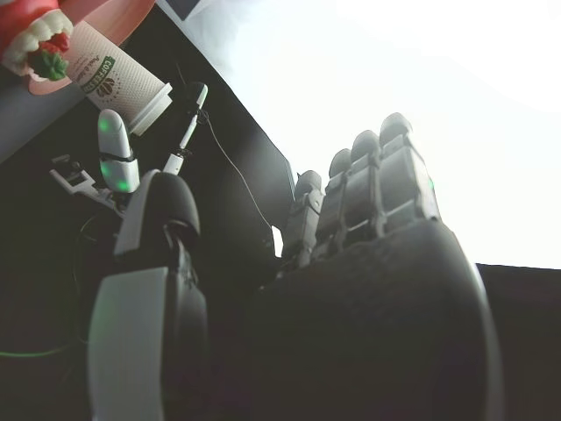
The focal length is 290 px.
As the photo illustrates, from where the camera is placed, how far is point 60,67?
0.204m
